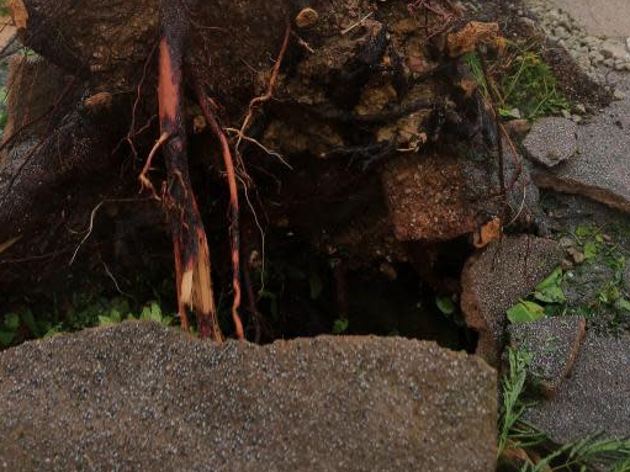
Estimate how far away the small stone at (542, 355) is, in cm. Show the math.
Endpoints: (547, 316), (547, 396)
True span ≈ 22.2 cm
Span in the image = 396 − 316 = 80 px
Focal length ≈ 840 px
Distance from the camera = focal length × true span / span in the image = 840 × 22.2 / 80 = 233.1 cm
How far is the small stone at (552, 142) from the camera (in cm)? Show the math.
Endpoints: (522, 142), (577, 142)
True span ≈ 20.0 cm
Span in the image = 577 − 522 = 55 px
Distance from the camera = focal length × true span / span in the image = 840 × 20.0 / 55 = 305.5 cm
